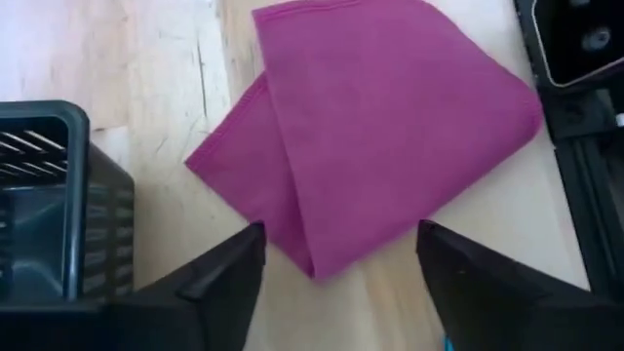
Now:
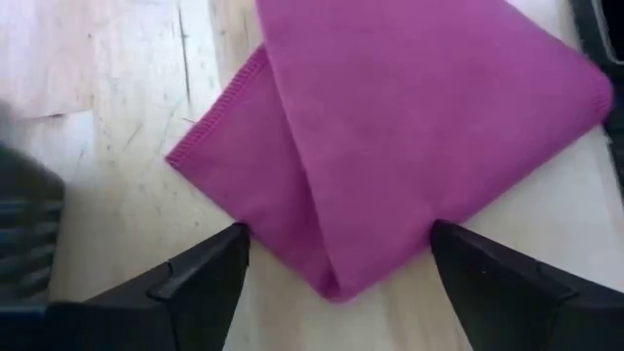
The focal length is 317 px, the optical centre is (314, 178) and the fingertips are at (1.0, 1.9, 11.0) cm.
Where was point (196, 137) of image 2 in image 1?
[209, 146]
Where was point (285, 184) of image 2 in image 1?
[281, 184]
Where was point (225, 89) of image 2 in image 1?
[234, 106]
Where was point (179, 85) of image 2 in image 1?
[198, 104]
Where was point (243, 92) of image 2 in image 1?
[248, 108]
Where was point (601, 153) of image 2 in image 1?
[547, 159]
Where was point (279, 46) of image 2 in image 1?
[277, 74]
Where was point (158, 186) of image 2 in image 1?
[180, 187]
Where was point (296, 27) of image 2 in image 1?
[291, 57]
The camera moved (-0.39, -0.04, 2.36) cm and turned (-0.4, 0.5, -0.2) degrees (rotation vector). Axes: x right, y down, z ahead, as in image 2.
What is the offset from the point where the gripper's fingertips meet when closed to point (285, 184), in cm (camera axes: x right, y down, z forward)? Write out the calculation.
Match in image 1: (281, 184)
Lens distortion: small
Corrected for the turn = (281, 184) rotated by (0.4, -0.5, 0.2) degrees = (278, 182)
Shift in x = 278 − 285 = -7 px, too small to triangulate
Depth by eye ≈ 10.1 cm
Right of the camera = (x − centre x) × depth ÷ focal length = (285 − 314) × 10.1 ÷ 317 = -0.9 cm
Down from the camera = (y − centre y) × depth ÷ focal length = (184 − 178) × 10.1 ÷ 317 = 0.2 cm
From the fingertips = (right, down, depth) − fingertips = (-0.9, 0.2, 10.1) − (1.0, 1.9, 11.0) = (-1.9, -1.7, -0.9) cm
If I closed now, would that point be between the fingertips? no
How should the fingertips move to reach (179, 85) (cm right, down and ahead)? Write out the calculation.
Match in image 1: (198, 104)
Lens distortion: small
Corrected for the turn = (198, 104) rotated by (0.4, -0.5, 0.2) degrees = (195, 101)
Shift in x = 195 − 179 = 16 px
Pixels from centre = 195 − 314 = -119 px
Depth = (focal length × move right − pixels from centre × move ahead) ÷ shift = (317 × (-0.39) − (-119) × 2.36) ÷ 16 = (-123.63 − (-280.84)) ÷ 16 = 157.21 ÷ 16 = 9.8 cm
Right of the camera = (x − centre x) × depth ÷ focal length = (179 − 314) × 9.8 ÷ 317 = -4.2 cm
Down from the camera = (y − centre y) × depth ÷ focal length = (85 − 178) × 9.8 ÷ 317 = -2.9 cm
From the fingertips = (right, down, depth) − fingertips = (-4.2, -2.9, 9.8) − (1.0, 1.9, 11.0) = (-5.2, -4.8, -1.2) cm
If I closed now, would that point be between the fingertips? no
